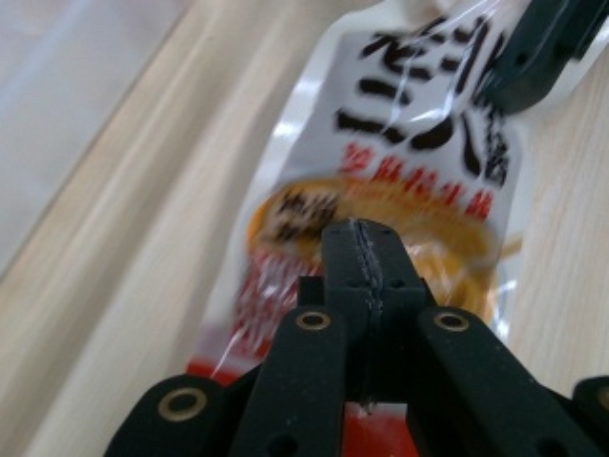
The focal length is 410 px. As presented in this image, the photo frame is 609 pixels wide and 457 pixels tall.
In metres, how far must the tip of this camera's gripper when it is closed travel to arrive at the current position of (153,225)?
0.067

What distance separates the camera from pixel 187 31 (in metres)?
0.158

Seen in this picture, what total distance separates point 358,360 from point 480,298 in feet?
0.159

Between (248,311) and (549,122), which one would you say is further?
(549,122)

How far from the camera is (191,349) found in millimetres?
126

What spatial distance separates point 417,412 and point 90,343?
9.8 cm

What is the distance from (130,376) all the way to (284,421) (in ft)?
0.294

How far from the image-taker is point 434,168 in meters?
0.112

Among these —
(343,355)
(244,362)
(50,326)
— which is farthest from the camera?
(50,326)

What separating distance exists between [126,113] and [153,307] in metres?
0.069

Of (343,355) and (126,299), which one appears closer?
(343,355)

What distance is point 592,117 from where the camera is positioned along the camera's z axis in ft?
0.556

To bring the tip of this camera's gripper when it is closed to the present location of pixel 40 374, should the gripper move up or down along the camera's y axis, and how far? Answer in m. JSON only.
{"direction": "down", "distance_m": 0.034}

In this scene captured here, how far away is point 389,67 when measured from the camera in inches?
5.11

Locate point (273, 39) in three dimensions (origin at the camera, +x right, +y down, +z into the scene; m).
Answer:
(-0.012, -0.074, 0.162)

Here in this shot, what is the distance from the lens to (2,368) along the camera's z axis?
4.69 inches

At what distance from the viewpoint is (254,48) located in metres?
0.159

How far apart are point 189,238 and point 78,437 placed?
0.063 metres

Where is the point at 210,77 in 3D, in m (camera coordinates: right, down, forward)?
(-0.035, -0.056, 0.154)

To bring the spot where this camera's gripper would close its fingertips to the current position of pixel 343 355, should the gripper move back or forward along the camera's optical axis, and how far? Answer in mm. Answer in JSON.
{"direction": "back", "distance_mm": 52}

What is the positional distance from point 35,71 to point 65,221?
0.055m

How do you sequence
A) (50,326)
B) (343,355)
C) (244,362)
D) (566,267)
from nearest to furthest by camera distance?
(343,355) → (244,362) → (50,326) → (566,267)

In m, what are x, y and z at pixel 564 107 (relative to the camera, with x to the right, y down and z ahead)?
(0.110, -0.051, 0.169)

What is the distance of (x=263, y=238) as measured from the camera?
0.102 m

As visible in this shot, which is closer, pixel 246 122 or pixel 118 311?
pixel 118 311

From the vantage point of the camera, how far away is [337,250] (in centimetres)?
8.7

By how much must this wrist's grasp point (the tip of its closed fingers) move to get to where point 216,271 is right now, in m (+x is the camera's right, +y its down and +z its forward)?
(-0.042, 0.006, 0.021)
